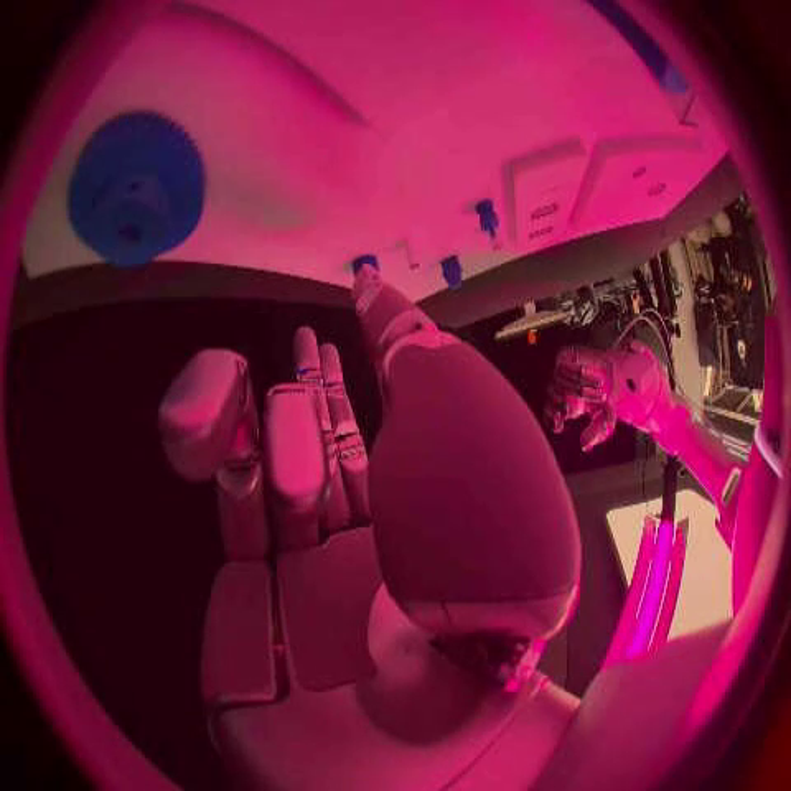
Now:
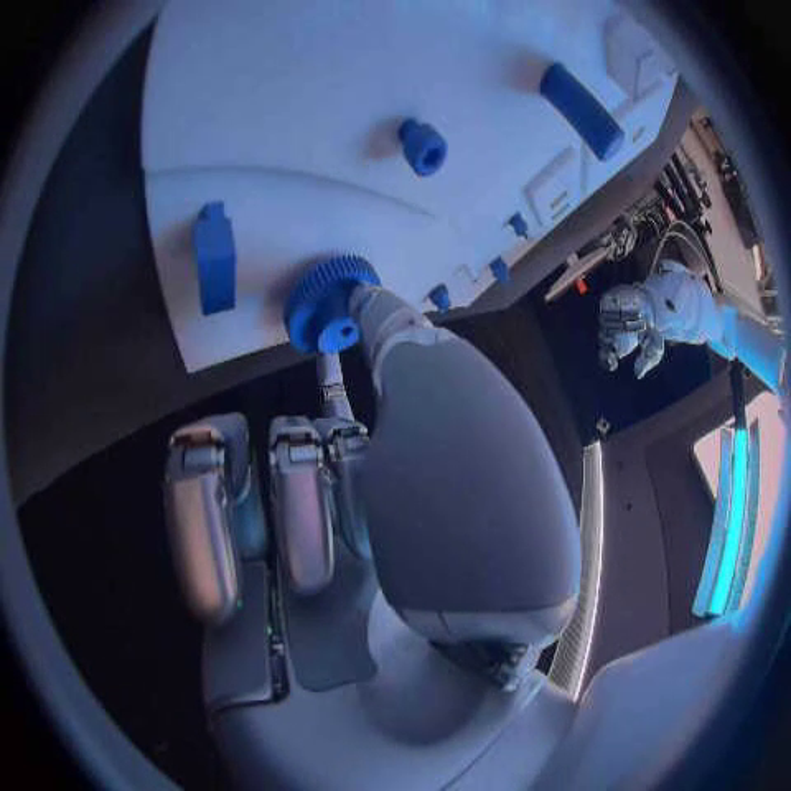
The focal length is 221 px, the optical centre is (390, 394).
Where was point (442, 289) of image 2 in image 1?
[369, 260]
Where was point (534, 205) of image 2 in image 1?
[514, 197]
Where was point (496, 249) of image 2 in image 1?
[453, 244]
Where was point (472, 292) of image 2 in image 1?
[411, 284]
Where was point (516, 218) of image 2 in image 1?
[487, 206]
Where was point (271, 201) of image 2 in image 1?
out of view
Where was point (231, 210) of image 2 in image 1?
out of view
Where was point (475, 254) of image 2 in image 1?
[422, 232]
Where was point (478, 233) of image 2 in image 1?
[430, 198]
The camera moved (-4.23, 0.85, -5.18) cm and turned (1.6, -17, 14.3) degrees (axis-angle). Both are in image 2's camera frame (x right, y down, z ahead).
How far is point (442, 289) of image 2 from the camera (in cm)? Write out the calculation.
Match in image 1: (369, 260)
Lens distortion: too large to triangulate
Depth by eye ≈ 21.8 cm
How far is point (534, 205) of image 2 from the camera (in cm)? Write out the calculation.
Match in image 1: (514, 197)
Lens distortion: too large to triangulate
Depth by eye ≈ 14.5 cm
